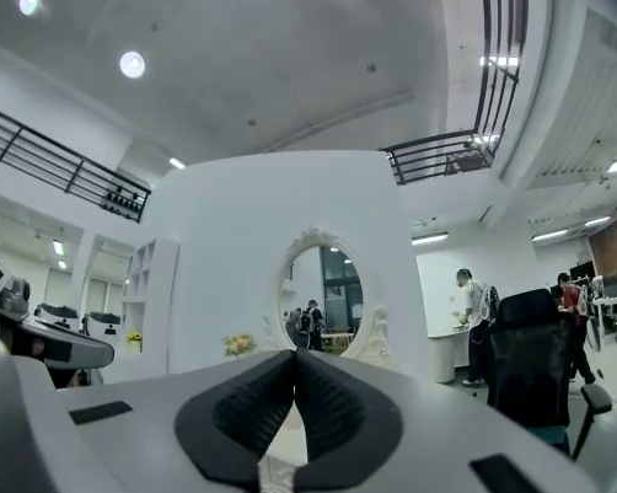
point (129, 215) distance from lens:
2.77 m.
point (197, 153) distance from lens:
4.30 m.
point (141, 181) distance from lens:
3.83 m.
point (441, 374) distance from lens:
2.25 m.
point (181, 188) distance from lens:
2.25 m.
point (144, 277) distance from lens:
1.44 m.
